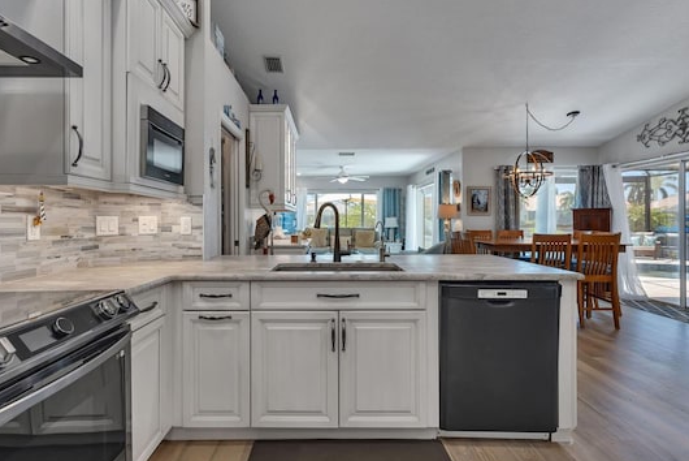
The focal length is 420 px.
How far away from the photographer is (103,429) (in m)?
1.34

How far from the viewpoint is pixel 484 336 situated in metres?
2.13

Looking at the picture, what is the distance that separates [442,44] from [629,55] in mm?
2119

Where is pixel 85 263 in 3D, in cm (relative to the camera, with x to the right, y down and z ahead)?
(-143, 18, 227)

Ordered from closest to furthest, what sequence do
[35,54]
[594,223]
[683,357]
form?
1. [35,54]
2. [683,357]
3. [594,223]

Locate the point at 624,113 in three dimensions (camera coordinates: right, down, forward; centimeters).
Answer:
(400, -167, 625)

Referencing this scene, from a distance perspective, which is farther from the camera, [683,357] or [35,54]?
[683,357]

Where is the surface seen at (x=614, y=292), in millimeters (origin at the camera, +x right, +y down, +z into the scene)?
(2934, 674, 4738)

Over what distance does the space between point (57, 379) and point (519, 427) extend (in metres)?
2.04

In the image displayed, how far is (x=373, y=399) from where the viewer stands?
212cm

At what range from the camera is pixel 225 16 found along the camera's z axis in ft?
12.4

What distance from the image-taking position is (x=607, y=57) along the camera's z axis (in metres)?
4.76

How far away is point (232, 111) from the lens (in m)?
3.63

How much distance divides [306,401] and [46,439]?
1232 millimetres

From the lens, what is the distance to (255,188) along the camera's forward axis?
14.5 ft

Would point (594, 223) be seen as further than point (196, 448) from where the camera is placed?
Yes

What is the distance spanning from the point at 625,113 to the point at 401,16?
4202mm

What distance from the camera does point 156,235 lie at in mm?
2608

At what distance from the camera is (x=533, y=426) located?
84.9 inches

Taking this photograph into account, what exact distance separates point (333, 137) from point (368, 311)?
5438 mm

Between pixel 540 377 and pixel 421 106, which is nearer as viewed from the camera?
pixel 540 377

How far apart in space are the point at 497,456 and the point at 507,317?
67 cm

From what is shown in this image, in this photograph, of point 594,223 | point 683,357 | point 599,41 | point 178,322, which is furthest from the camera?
point 594,223
